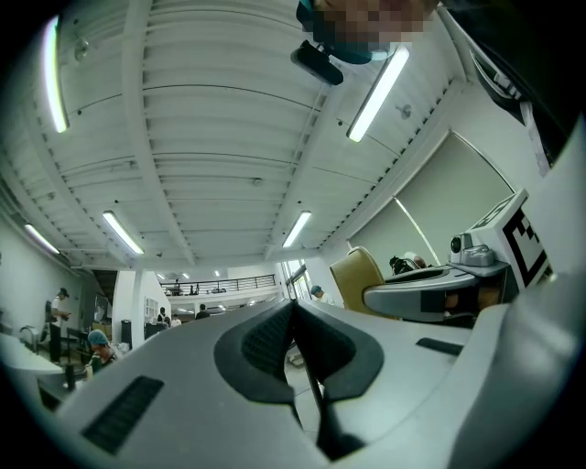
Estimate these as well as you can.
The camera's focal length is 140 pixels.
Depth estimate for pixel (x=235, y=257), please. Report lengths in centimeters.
about 415.3 centimeters
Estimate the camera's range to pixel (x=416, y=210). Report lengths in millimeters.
about 2464 millimeters
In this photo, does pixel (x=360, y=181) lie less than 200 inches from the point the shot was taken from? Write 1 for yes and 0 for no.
1
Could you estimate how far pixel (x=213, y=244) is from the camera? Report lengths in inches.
about 138.9 inches
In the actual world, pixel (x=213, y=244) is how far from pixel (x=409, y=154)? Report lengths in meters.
about 5.063 meters
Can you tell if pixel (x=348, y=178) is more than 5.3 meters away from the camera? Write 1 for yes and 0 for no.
0
